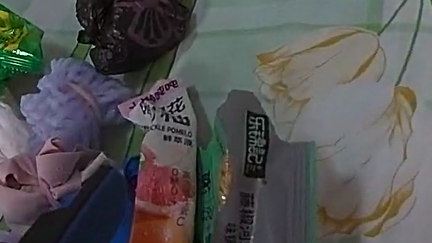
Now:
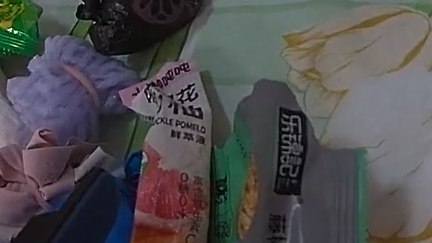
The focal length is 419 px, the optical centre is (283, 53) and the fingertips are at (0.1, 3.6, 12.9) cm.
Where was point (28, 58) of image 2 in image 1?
[36, 77]
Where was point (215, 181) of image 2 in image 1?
[201, 175]
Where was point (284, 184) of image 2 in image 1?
[251, 169]
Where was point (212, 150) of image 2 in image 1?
[198, 150]
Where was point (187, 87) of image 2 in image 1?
[176, 100]
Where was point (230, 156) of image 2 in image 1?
[212, 154]
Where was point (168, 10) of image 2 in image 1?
[158, 35]
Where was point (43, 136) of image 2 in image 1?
[54, 144]
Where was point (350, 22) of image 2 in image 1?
[312, 42]
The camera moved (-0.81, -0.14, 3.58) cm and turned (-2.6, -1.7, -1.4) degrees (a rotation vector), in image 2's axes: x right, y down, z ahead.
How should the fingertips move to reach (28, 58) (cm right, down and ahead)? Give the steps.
In image 1: (36, 77)
Lens distortion: too large to triangulate
Estimated depth ≈ 22.2 cm
Right of the camera ≈ -15.7 cm
Down from the camera ≈ 0.3 cm
From the fingertips = (right, down, depth) - fingertips = (-15.7, 0.3, 22.2) - (0.1, 3.6, 12.9) = (-15.8, -3.3, 9.3) cm
Is that point where the fingertips would close? no
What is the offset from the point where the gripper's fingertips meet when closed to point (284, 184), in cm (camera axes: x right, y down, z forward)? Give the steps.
In image 1: (251, 169)
Lens distortion: small
With the camera's turn undone = (251, 169) rotated by (2.6, 1.7, 1.4) degrees = (261, 148)
Parallax in y = 148 - 184 = -36 px
Pixels from centre = 148 - 53 = 95 px
Depth = (focal length * move down - pixels from centre * move ahead) / parallax = (419 * (-0.14) - 95 * 3.58) / (-36) = (-58.66 - 340.1) / (-36) = -398.76 / (-36) = 11.1 cm
Right of the camera = (x - centre x) * depth / focal length = (284 - 283) * 11.1 / 419 = 0.0 cm
Down from the camera = (y - centre y) * depth / focal length = (184 - 53) * 11.1 / 419 = 3.5 cm
From the fingertips = (right, down, depth) - fingertips = (0.0, 3.5, 11.1) - (0.1, 3.6, 12.9) = (-0.1, -0.1, -1.8) cm
Is that point where the fingertips would close? yes
